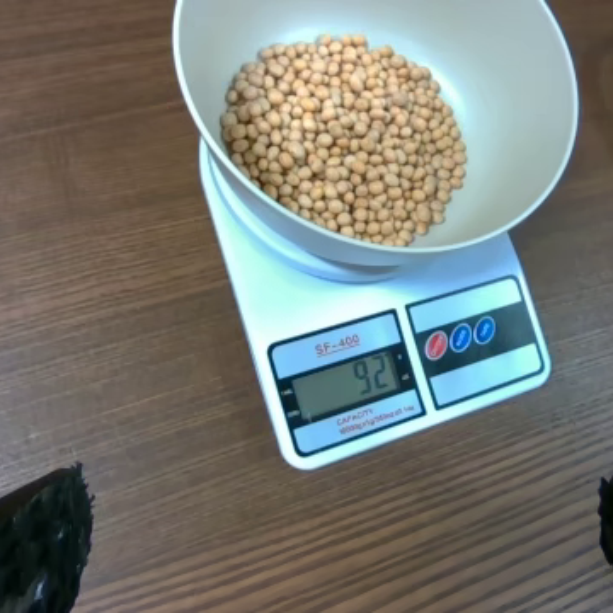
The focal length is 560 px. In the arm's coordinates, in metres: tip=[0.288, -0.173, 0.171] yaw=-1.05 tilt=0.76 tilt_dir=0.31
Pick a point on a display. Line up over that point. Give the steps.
Display: at (360, 380)
Spot straight below the gripper: (281, 481)
Gap right in the picture ~ 0.035 m
Gap up in the picture ~ 0.048 m
Picture right, in the arm's axes = (cos(yaw), sin(yaw)) = (cos(-1.05), sin(-1.05)) = (0.498, -0.867)
Picture up, in the arm's axes = (-sin(yaw), cos(yaw)) = (0.867, 0.498)
Move = gap right * picture right + gap up * picture up = 0.035 * (0.498, -0.867) + 0.048 * (0.867, 0.498) = (0.059, -0.006) m
New position = tip + move = (0.288, -0.173) + (0.059, -0.006) = (0.347, -0.179) m
Distance to move = sqrt(0.059**2 + (-0.006)**2) = 0.059 m
Lined up to begin with (within 0.02 m)? 0.059 >= 0.02, so no
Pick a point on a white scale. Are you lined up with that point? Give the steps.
White scale: at (389, 351)
Spot straight below the gripper: (281, 481)
Gap right in the picture ~ 0.049 m
Gap up in the picture ~ 0.063 m
Picture right, in the arm's axes = (cos(yaw), sin(yaw)) = (cos(-1.05), sin(-1.05)) = (0.498, -0.867)
Picture up, in the arm's axes = (-sin(yaw), cos(yaw)) = (0.867, 0.498)
Move = gap right * picture right + gap up * picture up = 0.049 * (0.498, -0.867) + 0.063 * (0.867, 0.498) = (0.079, -0.011) m
New position = tip + move = (0.288, -0.173) + (0.079, -0.011) = (0.367, -0.184) m
Distance to move = sqrt(0.079**2 + (-0.011)**2) = 0.080 m
Lined up (within 0.02 m)? 0.080 >= 0.02, so no
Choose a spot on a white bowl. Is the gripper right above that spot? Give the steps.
White bowl: at (491, 48)
Spot straight below the gripper: (281, 481)
Gap right in the picture ~ 0.087 m
Gap up in the picture ~ 0.205 m
Picture right, in the arm's axes = (cos(yaw), sin(yaw)) = (cos(-1.05), sin(-1.05)) = (0.498, -0.867)
Picture up, in the arm's axes = (-sin(yaw), cos(yaw)) = (0.867, 0.498)
Move = gap right * picture right + gap up * picture up = 0.087 * (0.498, -0.867) + 0.205 * (0.867, 0.498) = (0.221, 0.027) m
New position = tip + move = (0.288, -0.173) + (0.221, 0.027) = (0.509, -0.146) m
Distance to move = sqrt(0.221**2 + 0.027**2) = 0.223 m
Lined up (within 0.02 m)? 0.223 >= 0.02, so no
